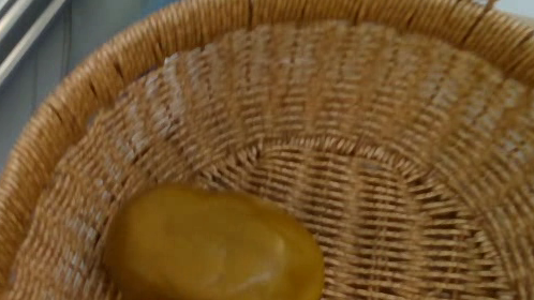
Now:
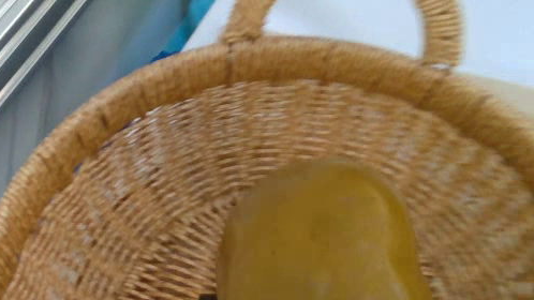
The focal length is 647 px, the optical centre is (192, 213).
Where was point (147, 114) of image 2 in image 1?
[164, 61]
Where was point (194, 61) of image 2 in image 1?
[212, 3]
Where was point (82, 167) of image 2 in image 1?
[96, 119]
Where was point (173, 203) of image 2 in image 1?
[195, 156]
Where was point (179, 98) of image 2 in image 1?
[198, 43]
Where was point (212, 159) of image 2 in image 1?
[236, 109]
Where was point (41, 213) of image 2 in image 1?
[54, 167]
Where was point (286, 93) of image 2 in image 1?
[313, 36]
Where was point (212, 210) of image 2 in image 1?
[236, 163]
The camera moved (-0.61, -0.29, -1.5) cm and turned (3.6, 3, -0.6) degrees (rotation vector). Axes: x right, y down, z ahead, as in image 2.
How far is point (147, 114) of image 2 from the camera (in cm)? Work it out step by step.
Same point in image 1: (164, 61)
Lens distortion: small
Without the rotation = (164, 61) rotated by (-3.6, -3, 0.6) degrees = (132, 102)
Shift in x = 132 - 147 = -15 px
Pixels from centre = 132 - 192 = -60 px
Depth = (focal length · move right - pixels from centre · move ahead) / shift = (647 · (-0.61) - (-60) · (-1.5)) / (-15) = (-394.67 - 90) / (-15) = -484.67 / (-15) = 32.3 cm
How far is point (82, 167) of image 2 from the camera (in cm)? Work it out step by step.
Same point in image 1: (96, 119)
Lens distortion: small
Without the rotation = (96, 119) rotated by (-3.6, -3, 0.6) degrees = (63, 158)
Shift in x = 63 - 82 = -19 px
Pixels from centre = 63 - 192 = -129 px
Depth = (focal length · move right - pixels from centre · move ahead) / shift = (647 · (-0.61) - (-129) · (-1.5)) / (-19) = (-394.67 - 193.5) / (-19) = -588.17 / (-19) = 31.0 cm
